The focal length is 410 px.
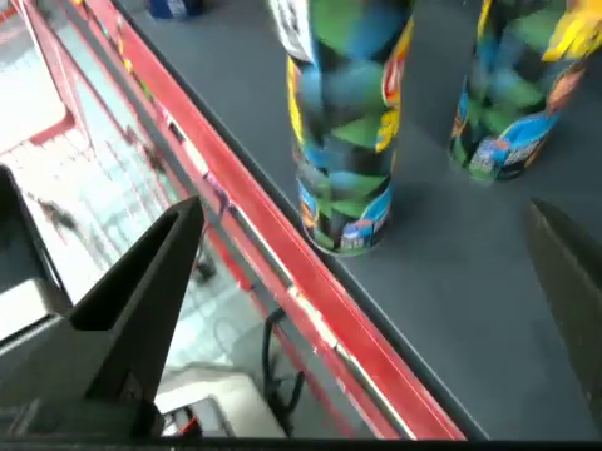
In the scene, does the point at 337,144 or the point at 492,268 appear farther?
the point at 492,268

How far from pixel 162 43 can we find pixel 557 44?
392 millimetres

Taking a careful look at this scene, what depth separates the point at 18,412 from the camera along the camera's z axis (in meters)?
0.07

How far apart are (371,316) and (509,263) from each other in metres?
0.11

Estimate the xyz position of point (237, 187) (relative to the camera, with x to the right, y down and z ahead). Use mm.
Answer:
(-57, -34, 373)

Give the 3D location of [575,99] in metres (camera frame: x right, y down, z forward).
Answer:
(0.244, -0.113, 0.351)

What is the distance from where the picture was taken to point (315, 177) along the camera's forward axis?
22.6 cm

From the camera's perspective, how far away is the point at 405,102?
378 millimetres

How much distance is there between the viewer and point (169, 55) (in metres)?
0.45

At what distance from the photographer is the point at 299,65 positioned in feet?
0.55

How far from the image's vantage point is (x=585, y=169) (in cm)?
31.6

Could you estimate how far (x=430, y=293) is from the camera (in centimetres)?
27.8

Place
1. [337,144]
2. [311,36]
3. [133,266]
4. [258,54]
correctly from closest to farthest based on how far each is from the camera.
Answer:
1. [133,266]
2. [311,36]
3. [337,144]
4. [258,54]

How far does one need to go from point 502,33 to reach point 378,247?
0.513 feet

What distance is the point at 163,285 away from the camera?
0.10 meters

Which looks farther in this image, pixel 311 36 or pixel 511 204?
pixel 511 204

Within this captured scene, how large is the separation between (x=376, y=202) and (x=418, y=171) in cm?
10.5

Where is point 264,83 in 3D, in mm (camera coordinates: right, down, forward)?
(-37, -142, 414)

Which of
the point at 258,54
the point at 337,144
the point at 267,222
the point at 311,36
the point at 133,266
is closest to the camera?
the point at 133,266

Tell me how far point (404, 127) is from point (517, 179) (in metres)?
0.10

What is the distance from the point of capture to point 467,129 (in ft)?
0.98

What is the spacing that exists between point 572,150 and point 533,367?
0.609ft

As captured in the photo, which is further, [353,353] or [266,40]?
[266,40]
